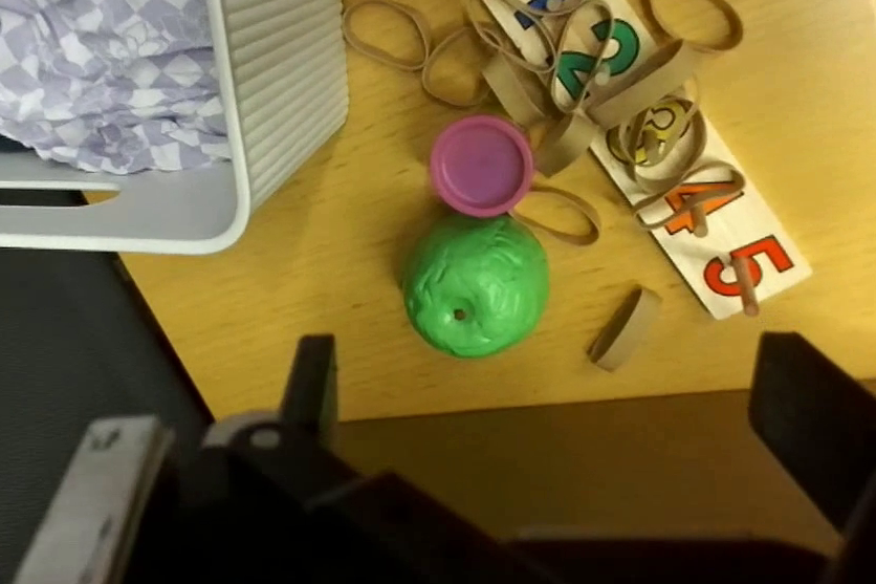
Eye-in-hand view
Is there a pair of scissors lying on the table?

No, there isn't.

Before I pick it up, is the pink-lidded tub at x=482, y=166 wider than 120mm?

no

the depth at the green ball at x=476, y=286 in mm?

388

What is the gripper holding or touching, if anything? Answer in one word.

Nothing

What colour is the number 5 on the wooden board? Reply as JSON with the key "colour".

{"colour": "red"}

